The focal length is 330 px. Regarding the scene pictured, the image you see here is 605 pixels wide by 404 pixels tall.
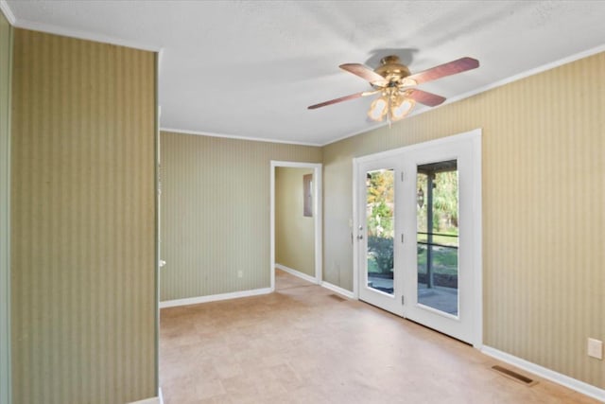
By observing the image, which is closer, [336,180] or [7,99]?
[7,99]

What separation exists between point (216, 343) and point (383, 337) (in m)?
1.69

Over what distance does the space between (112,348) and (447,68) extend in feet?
8.89

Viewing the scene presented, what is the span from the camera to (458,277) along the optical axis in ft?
10.9

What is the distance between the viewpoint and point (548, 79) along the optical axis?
261 centimetres

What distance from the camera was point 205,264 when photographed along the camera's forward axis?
4750mm

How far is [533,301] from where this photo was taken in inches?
106

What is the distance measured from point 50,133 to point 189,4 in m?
1.16

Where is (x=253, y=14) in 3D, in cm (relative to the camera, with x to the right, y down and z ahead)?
(-28, -106, 189)

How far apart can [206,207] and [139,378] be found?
2.79 metres

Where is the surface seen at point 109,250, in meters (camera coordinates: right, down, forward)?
(-1.26, 0.31, 2.17)

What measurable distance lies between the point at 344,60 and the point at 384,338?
2665 millimetres

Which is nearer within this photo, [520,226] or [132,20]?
[132,20]

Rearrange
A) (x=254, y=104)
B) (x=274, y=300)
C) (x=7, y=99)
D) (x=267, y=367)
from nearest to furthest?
1. (x=7, y=99)
2. (x=267, y=367)
3. (x=254, y=104)
4. (x=274, y=300)

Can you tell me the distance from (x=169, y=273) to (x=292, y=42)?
11.6 ft

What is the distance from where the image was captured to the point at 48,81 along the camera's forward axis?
6.70ft

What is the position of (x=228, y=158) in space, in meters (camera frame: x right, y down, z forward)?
(-1.10, -0.65, 4.94)

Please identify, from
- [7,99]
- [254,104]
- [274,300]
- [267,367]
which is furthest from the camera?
[274,300]

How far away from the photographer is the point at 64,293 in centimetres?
205

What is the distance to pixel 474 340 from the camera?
10.3ft

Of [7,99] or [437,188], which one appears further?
[437,188]

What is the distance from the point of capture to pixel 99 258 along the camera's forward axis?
214cm

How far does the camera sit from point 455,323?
3340 millimetres
